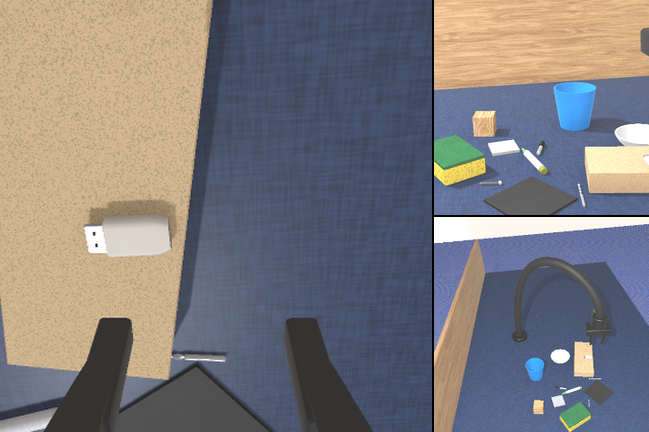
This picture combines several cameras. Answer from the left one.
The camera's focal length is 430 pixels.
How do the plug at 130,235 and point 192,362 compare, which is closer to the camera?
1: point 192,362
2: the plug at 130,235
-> 2
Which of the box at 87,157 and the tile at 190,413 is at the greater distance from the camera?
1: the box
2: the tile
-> 2
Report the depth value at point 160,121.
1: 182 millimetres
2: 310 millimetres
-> 1
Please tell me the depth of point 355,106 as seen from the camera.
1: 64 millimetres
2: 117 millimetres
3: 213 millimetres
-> 3
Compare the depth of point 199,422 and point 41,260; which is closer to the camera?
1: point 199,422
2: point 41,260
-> 2
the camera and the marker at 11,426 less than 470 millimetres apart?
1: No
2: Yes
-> 2
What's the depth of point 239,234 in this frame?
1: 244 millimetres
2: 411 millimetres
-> 1
